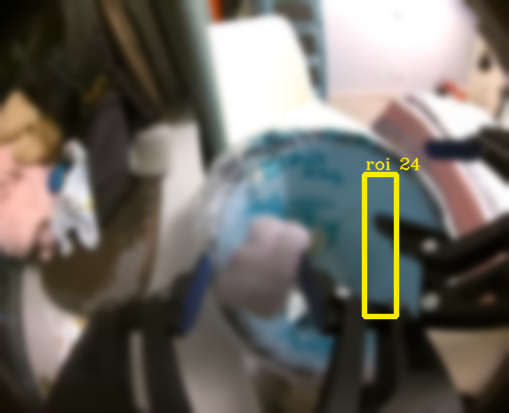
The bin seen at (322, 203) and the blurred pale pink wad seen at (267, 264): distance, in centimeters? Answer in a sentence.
The Euclidean distance from the bin seen at (322, 203) to the blurred pale pink wad seen at (267, 264) measures 22.8 cm.
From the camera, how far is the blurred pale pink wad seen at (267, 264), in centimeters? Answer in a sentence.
The picture puts the blurred pale pink wad seen at (267, 264) at a depth of 11.7 cm.
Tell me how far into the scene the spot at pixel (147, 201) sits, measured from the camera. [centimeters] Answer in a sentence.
The picture puts the spot at pixel (147, 201) at a depth of 27.8 cm.
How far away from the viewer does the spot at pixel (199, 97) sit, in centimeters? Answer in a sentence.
In camera coordinates, the spot at pixel (199, 97) has a depth of 38.4 cm.
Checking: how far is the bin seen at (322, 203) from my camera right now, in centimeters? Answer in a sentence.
The estimated depth of the bin seen at (322, 203) from the camera is 31.5 cm.
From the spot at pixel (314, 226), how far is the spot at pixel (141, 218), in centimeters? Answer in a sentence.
Going straight from the spot at pixel (314, 226) to the spot at pixel (141, 218) covers 31.7 cm.
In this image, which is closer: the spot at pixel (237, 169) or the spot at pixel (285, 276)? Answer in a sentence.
Looking at the spot at pixel (237, 169) and the spot at pixel (285, 276), what sits nearer the lens is the spot at pixel (285, 276).
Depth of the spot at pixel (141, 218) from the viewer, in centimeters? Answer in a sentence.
Along the camera's viewing axis, the spot at pixel (141, 218) is 25.9 cm out.
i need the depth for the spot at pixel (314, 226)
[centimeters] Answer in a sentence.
In this image, the depth of the spot at pixel (314, 226) is roughly 38.2 cm.
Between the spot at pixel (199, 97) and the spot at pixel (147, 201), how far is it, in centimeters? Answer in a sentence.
The direct distance between the spot at pixel (147, 201) and the spot at pixel (199, 97) works out to 26.7 cm.
